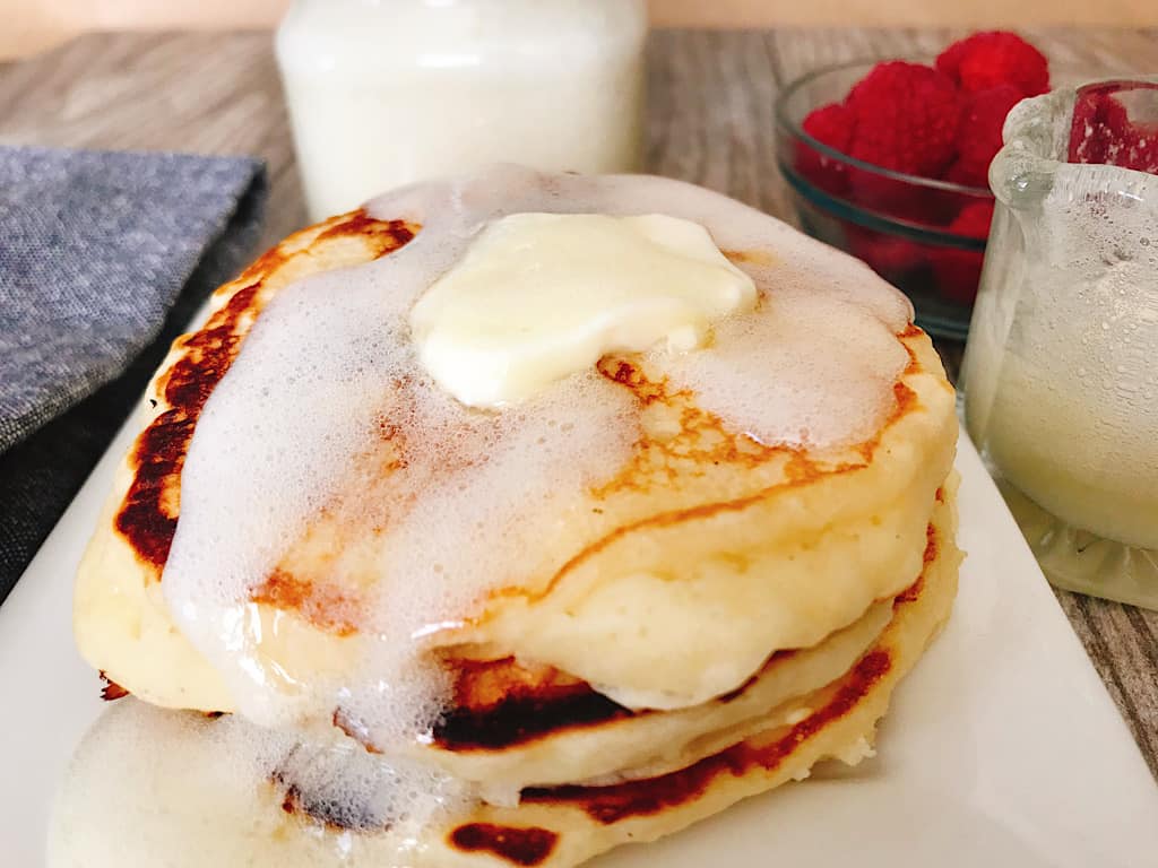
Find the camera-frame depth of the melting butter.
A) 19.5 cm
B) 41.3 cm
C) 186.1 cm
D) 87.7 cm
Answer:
A
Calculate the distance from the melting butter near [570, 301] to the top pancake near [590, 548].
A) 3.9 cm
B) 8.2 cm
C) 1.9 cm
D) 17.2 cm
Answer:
A
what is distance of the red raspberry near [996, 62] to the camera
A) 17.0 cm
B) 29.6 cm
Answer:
B
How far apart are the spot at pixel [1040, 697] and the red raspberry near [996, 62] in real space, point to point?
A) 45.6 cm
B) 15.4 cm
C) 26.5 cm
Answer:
B
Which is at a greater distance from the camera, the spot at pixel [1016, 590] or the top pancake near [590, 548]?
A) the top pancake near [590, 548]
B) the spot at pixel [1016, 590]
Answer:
B
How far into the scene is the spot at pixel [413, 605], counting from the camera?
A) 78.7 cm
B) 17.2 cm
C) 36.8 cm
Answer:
B
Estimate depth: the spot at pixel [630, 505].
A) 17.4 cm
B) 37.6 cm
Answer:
A
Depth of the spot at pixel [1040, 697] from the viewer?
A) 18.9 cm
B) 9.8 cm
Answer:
A
